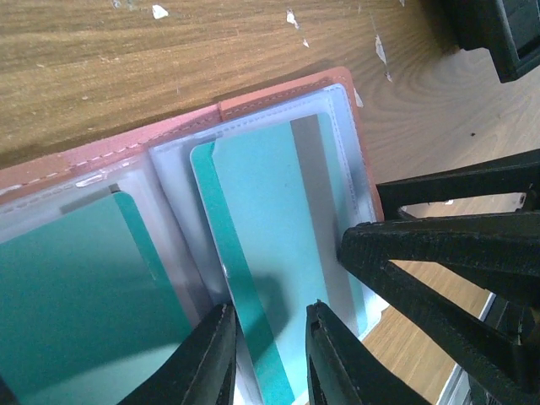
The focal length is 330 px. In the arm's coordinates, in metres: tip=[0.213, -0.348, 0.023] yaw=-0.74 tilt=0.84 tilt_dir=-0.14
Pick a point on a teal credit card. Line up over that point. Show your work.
Teal credit card: at (274, 189)
Where the gripper would land: (264, 321)
Gap right in the image: about 0.004 m
Gap up in the image: about 0.039 m
Image right, in the arm's axes = (cos(yaw), sin(yaw)) = (cos(-0.74), sin(-0.74)) = (0.738, -0.674)
Image up, in the arm's axes = (-sin(yaw), cos(yaw)) = (0.674, 0.738)
Move = gap right * image right + gap up * image up = 0.004 * (0.738, -0.674) + 0.039 * (0.674, 0.738) = (0.029, 0.026) m
Target = tip + move = (0.213, -0.348) + (0.029, 0.026) = (0.242, -0.322) m
Distance to move = sqrt(0.029^2 + 0.026^2) = 0.039 m
Lined up before the move (within 0.02 m)? 0.039 >= 0.02, so no
